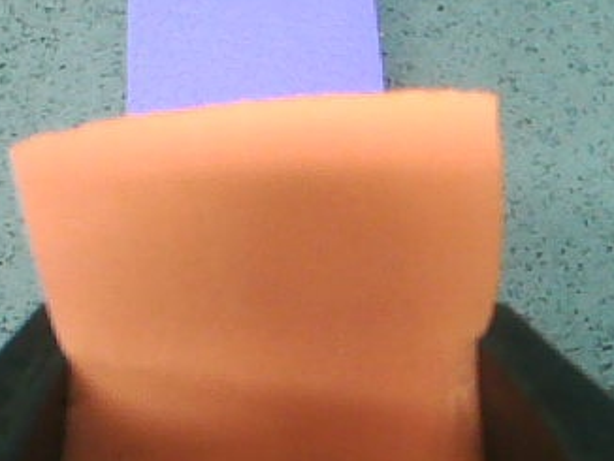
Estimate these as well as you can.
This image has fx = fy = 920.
Q1. Need to know the nearer one: the spot at pixel (100, 350) or the spot at pixel (311, 12).
(A) the spot at pixel (311, 12)
(B) the spot at pixel (100, 350)
A1. (B) the spot at pixel (100, 350)

Q2. please estimate depth for the spot at pixel (151, 121)
(A) 20.0cm
(B) 10.1cm
A2. (B) 10.1cm

Q3. Need depth of the spot at pixel (283, 420) from the camera.
(A) 10.4cm
(B) 18.0cm
(C) 31.1cm
(D) 53.7cm
A3. (A) 10.4cm

